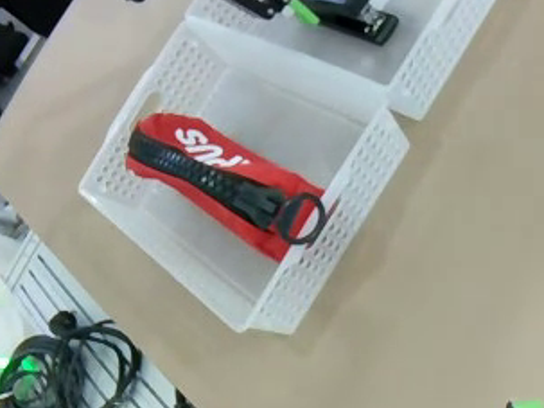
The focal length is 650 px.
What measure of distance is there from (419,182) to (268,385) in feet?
0.70

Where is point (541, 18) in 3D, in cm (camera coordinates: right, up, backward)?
(22.8, 16.2, -51.4)

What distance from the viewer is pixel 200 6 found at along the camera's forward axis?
67.5cm

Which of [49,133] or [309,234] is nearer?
[309,234]

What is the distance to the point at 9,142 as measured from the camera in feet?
3.12

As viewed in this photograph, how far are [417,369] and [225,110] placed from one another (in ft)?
1.15

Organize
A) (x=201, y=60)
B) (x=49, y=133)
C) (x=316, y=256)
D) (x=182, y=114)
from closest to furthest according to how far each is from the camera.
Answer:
(x=316, y=256), (x=182, y=114), (x=201, y=60), (x=49, y=133)

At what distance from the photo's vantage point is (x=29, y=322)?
0.98 m

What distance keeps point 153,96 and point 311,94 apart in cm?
18.5

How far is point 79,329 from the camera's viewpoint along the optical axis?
87.8cm

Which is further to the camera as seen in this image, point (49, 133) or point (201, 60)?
point (49, 133)

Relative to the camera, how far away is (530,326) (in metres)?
0.43

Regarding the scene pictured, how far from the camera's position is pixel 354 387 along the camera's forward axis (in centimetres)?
49.3

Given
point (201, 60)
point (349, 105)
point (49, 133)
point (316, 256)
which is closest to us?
point (316, 256)

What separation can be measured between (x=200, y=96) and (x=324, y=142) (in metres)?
0.18

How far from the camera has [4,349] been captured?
3.106ft

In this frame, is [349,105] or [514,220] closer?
[514,220]

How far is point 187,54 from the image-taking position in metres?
0.68

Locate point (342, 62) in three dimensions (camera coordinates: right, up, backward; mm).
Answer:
(67, 138, -623)

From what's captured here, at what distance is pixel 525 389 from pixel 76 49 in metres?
0.79

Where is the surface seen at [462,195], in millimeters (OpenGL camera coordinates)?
(149, 8, -500)

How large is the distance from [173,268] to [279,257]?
0.306 ft

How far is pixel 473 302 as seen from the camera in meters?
0.46
